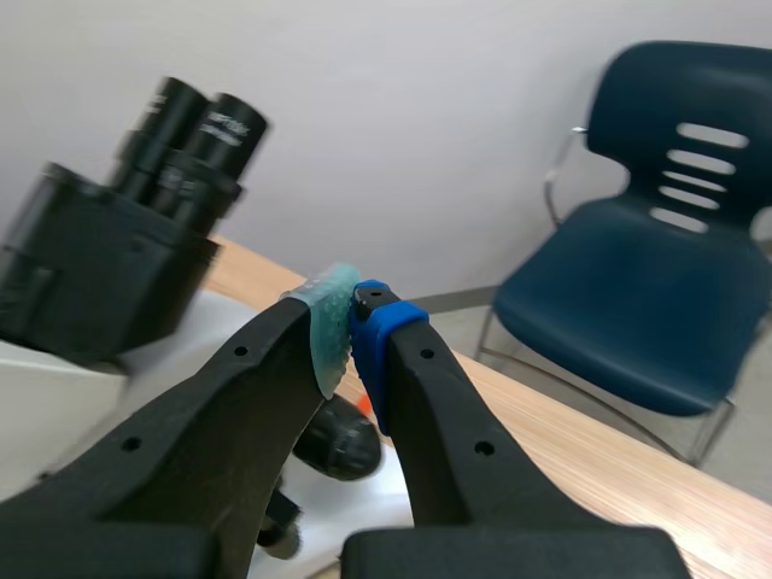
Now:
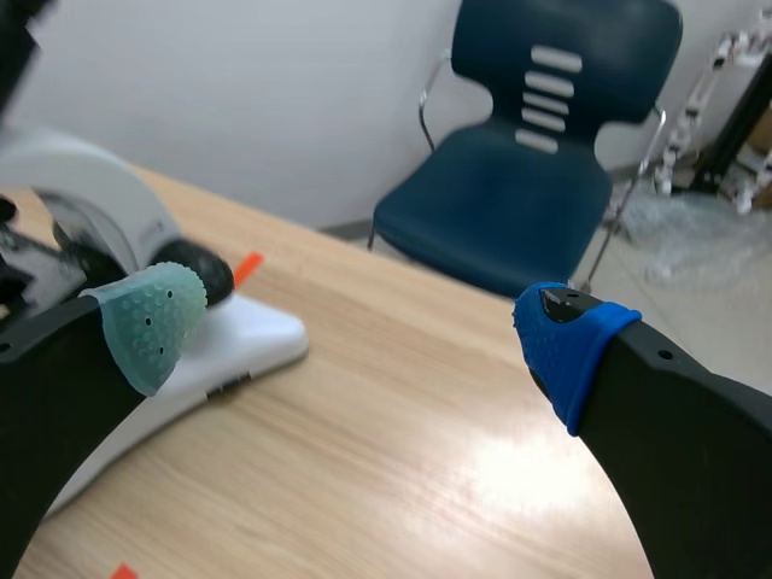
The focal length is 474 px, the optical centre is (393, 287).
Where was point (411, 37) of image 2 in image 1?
[541, 112]
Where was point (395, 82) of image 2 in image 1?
[519, 156]
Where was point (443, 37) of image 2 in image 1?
[575, 111]
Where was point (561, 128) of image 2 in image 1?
[712, 205]
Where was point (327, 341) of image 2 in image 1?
hidden
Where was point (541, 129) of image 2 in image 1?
[686, 206]
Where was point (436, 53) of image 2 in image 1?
[566, 127]
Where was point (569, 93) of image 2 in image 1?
[726, 172]
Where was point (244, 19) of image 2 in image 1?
[374, 101]
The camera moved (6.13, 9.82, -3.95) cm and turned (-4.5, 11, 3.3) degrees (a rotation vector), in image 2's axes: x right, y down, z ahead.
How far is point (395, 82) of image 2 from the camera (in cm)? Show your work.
Same point in image 1: (519, 156)
Lens distortion: small
Without the rotation = (519, 156) rotated by (4.5, -11, -3.3) degrees = (418, 115)
Parallax in y = 115 - 82 = 33 px
Pixels from centre = 115 - 287 = -172 px
Depth = (focal length * move down - pixels from centre * move ahead) / parallax = (474 * 9.82 - (-172) * (-3.95)) / 33 = (4654.68 - 679.4) / 33 = 3975.28 / 33 = 120.5 cm
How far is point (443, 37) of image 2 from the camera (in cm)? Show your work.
Same point in image 1: (575, 111)
Lens distortion: small
Without the rotation = (575, 111) rotated by (4.5, -11, -3.3) degrees = (470, 70)
Parallax in y = 70 - 37 = 33 px
Pixels from centre = 70 - 287 = -217 px
Depth = (focal length * move down - pixels from centre * move ahead) / parallax = (474 * 9.82 - (-217) * (-3.95)) / 33 = (4654.68 - 857.15) / 33 = 3797.53 / 33 = 115.1 cm
